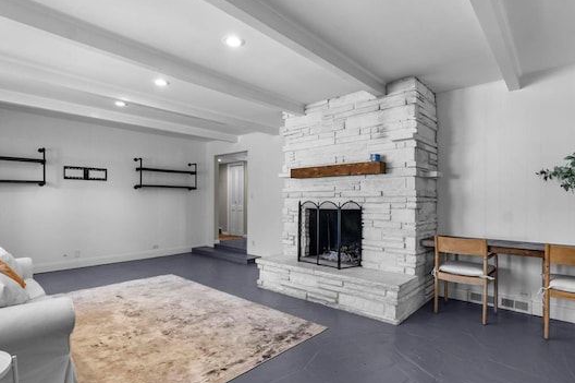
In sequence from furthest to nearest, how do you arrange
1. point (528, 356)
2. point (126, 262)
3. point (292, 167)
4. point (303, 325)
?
1. point (126, 262)
2. point (292, 167)
3. point (303, 325)
4. point (528, 356)

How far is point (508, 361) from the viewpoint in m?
2.38

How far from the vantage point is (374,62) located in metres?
3.20

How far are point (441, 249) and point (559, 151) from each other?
1.53 m

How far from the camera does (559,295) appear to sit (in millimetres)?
2612

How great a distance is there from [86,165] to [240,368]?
514 cm

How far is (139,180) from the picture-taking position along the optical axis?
22.0 feet

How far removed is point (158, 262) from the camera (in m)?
6.40

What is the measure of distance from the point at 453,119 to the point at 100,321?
176 inches

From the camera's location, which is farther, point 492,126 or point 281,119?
point 281,119

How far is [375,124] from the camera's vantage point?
12.7 feet

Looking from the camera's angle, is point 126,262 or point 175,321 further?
point 126,262

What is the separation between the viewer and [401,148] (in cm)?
364

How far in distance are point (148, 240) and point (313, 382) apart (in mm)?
5565

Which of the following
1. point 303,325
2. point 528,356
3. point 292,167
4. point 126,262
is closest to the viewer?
point 528,356

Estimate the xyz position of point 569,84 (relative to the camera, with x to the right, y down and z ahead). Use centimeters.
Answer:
(281, -107, 315)

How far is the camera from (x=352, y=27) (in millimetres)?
2549

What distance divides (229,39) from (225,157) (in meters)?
4.84

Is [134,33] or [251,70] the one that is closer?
[134,33]

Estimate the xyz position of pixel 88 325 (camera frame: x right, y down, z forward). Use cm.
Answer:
(-191, 129, 329)

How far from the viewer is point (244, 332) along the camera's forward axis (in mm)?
3033

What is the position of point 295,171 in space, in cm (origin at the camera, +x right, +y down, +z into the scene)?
(12, -27, 453)

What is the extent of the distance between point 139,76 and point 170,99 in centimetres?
87
